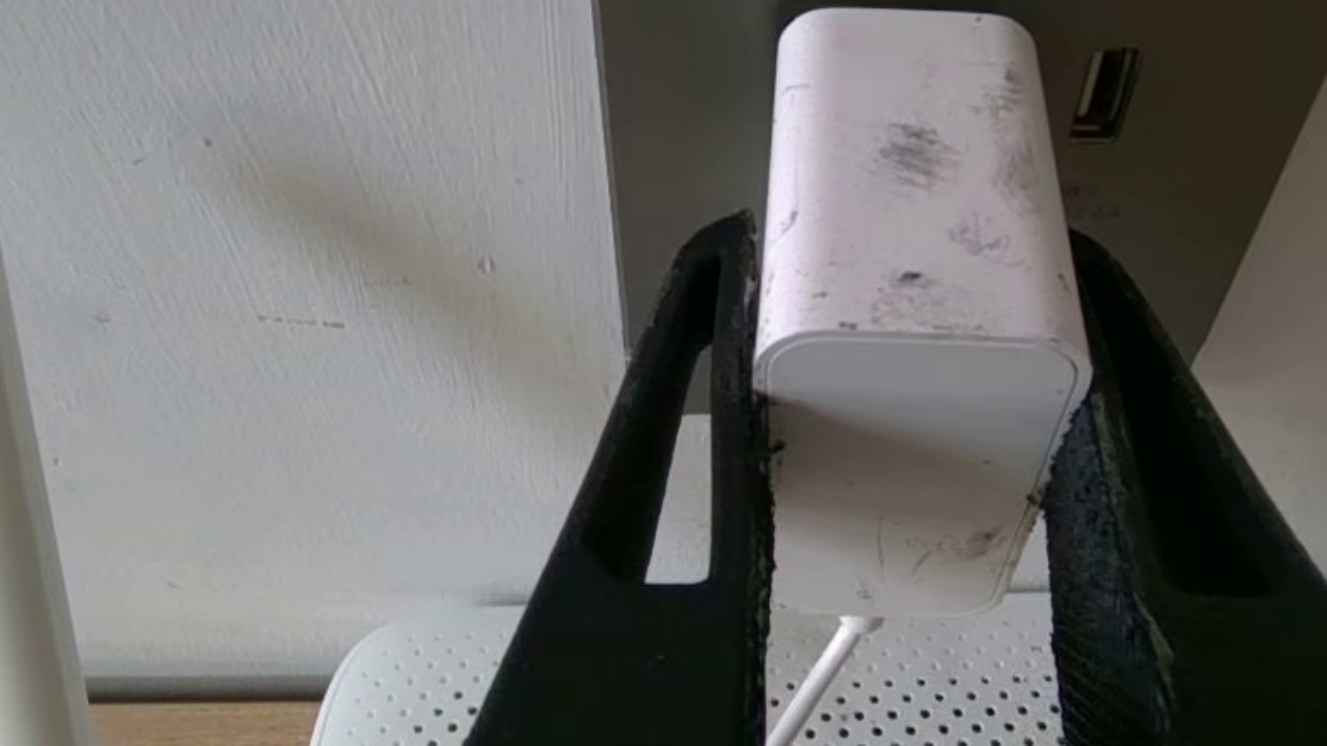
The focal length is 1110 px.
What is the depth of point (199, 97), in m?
0.140
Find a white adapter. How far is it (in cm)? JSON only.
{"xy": [923, 189], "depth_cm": 10.6}
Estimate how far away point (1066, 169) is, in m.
0.141
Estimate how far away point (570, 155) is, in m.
0.148
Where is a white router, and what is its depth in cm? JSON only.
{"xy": [422, 733], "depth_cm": 20.1}
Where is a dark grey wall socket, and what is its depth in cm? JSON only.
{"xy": [1237, 68], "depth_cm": 13.1}
